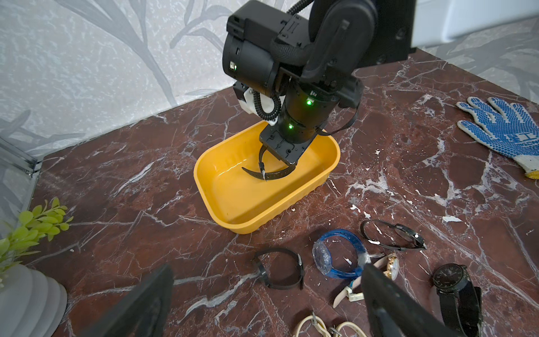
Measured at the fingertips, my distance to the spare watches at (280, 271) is 222 millimetres.
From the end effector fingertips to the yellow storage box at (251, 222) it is 177 millimetres.
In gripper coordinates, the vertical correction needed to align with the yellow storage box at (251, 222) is 99 millimetres down.
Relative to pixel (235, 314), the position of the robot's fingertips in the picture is higher.
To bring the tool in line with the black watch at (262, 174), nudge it left.
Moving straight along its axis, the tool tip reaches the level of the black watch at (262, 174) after 251 millimetres.
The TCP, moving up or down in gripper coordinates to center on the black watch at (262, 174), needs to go 84 millimetres down.
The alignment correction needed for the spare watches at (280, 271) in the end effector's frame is 18 millimetres right and 178 millimetres down.
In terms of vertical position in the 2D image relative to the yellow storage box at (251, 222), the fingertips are further down.
